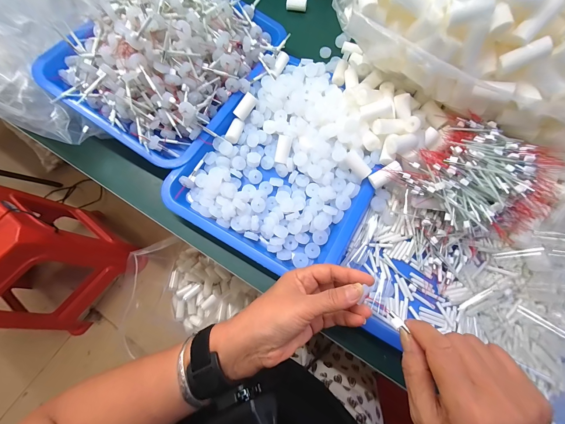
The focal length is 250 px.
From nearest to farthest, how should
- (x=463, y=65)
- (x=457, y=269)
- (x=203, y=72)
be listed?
1. (x=463, y=65)
2. (x=457, y=269)
3. (x=203, y=72)

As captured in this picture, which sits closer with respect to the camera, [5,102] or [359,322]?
[359,322]

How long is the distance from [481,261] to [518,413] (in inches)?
8.24

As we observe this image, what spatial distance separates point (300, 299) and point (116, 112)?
359mm

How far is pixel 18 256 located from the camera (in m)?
0.667

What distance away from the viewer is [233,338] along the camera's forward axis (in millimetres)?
222

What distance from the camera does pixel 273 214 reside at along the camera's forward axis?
0.349 meters

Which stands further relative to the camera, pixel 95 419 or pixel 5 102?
pixel 5 102

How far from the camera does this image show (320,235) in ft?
1.098

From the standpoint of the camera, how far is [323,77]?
1.314ft

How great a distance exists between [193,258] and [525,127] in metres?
0.690

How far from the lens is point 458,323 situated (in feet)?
0.993

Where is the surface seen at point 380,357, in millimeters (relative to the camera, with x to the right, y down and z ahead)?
(112, 166, 284)

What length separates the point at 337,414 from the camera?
38.3cm

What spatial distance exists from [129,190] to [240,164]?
0.598ft

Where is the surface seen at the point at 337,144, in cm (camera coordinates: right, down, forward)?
(8.2, -10.0, 36.9)

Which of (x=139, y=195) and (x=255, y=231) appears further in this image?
(x=139, y=195)

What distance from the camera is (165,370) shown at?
0.234 metres

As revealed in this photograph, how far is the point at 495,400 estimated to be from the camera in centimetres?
16.2

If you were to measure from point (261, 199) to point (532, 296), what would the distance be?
35.5 centimetres

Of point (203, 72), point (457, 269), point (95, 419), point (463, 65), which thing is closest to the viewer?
point (95, 419)

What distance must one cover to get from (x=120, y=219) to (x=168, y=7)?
3.632 ft

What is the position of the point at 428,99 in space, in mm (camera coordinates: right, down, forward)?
(213, -163, 361)
